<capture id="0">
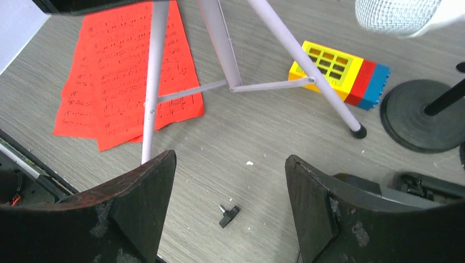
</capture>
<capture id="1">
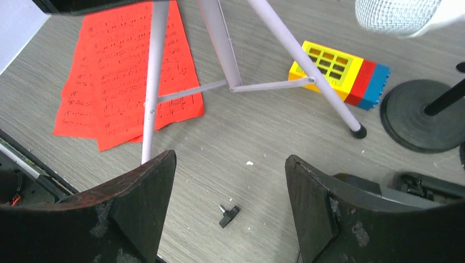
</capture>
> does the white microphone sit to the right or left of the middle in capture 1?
Right
